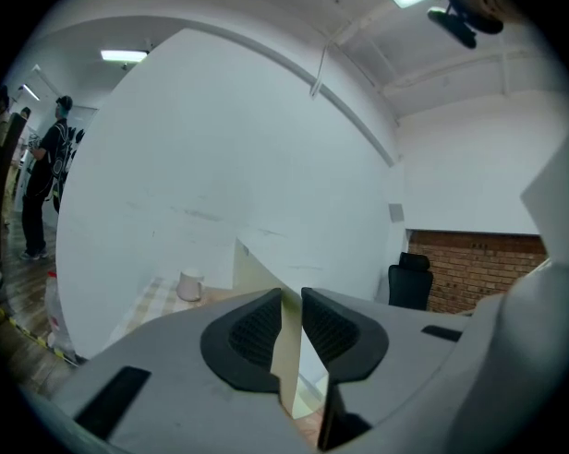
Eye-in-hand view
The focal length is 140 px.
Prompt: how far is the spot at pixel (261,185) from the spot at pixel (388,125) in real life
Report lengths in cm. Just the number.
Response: 183.8

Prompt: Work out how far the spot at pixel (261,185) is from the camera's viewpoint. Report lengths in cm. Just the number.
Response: 60.7

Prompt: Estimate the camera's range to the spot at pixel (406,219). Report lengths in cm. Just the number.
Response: 121.3

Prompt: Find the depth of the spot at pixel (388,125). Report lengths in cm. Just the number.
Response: 123.0

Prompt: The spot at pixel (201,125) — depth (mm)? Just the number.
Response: 455

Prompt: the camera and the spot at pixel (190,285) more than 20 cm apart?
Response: Yes.

